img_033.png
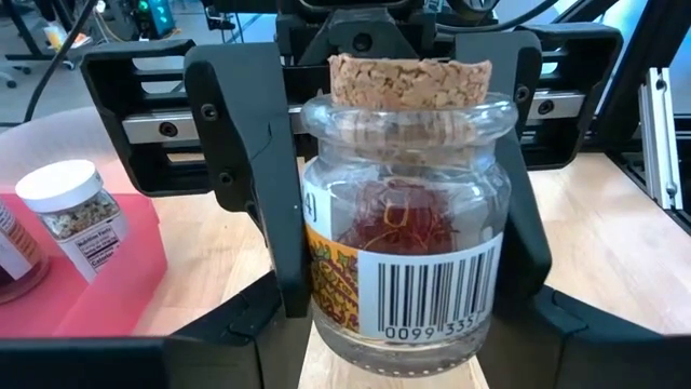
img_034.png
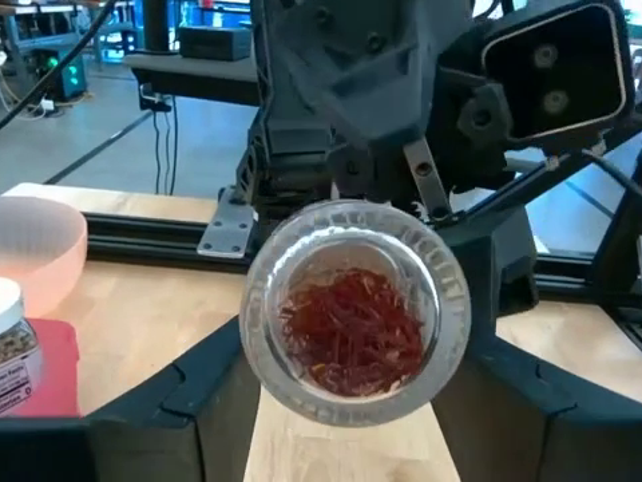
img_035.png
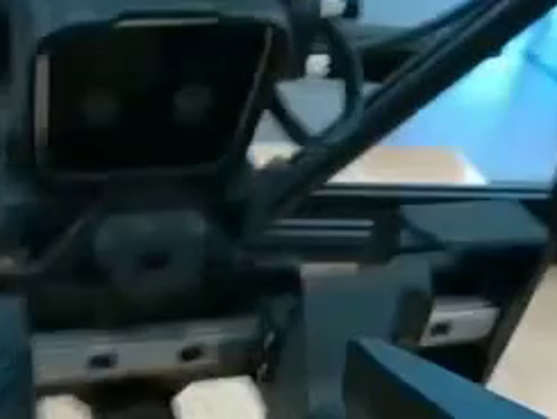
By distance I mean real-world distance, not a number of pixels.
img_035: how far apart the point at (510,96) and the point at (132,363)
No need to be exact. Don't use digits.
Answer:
Three thousand three hundred forty-one millimetres.
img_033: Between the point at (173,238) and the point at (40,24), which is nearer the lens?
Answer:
The point at (173,238).
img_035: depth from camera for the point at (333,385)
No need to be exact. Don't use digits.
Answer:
One hundred thirty-nine millimetres.
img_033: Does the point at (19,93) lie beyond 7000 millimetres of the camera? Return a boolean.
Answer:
False
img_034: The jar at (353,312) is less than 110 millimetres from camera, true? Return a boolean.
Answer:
True
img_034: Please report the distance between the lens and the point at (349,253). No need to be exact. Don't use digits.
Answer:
Seventy-three millimetres.
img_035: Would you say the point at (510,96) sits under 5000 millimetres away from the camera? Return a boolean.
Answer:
True
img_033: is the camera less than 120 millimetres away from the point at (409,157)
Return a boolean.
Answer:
True
